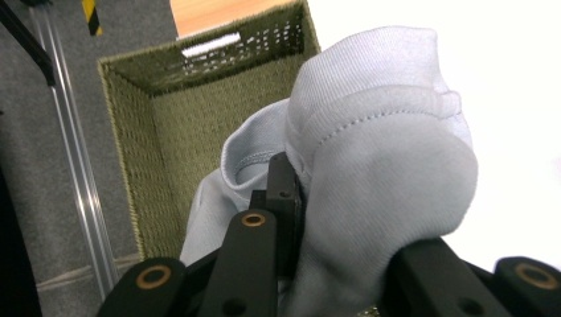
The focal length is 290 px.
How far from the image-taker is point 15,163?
113.7 cm

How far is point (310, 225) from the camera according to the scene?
0.252 ft

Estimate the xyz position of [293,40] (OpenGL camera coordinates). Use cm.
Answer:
(1.7, 16.6, -40.1)

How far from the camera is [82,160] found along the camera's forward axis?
3.612 ft

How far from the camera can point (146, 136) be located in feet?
1.302

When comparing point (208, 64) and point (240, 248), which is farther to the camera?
point (208, 64)

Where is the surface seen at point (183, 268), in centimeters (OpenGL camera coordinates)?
(-2.1, -2.4, -6.2)

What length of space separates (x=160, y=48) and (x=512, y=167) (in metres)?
0.510

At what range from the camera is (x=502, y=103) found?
1.374ft

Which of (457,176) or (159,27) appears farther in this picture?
(159,27)

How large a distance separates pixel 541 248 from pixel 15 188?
5.243 feet

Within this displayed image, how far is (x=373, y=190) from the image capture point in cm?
6.7

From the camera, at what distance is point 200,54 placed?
1.262ft

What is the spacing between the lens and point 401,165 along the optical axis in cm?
6.6

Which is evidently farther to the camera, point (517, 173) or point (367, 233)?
point (517, 173)

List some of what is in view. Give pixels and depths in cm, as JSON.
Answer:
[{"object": "fabric", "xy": [377, 164], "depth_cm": 6.8}]

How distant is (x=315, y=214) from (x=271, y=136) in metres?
0.091

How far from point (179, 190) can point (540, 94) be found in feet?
1.808
